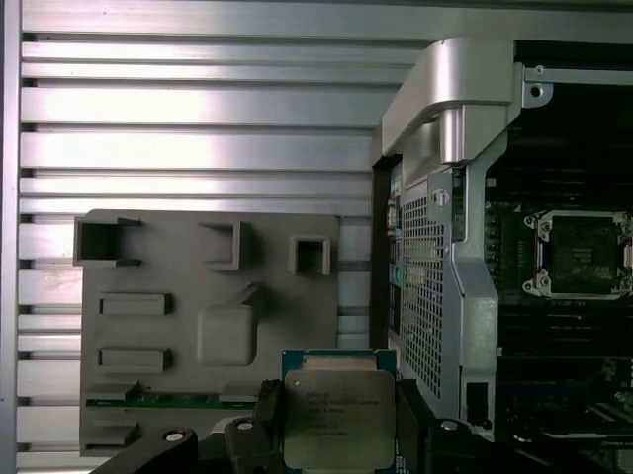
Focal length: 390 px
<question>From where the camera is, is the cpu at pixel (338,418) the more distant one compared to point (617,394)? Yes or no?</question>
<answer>No</answer>
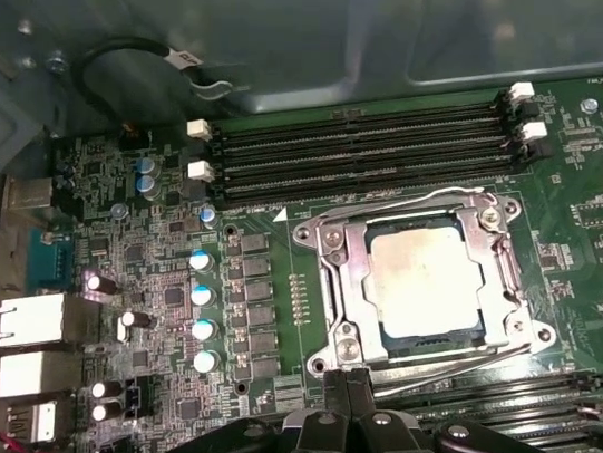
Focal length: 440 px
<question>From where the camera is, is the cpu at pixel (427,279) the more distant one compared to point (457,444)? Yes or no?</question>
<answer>Yes</answer>
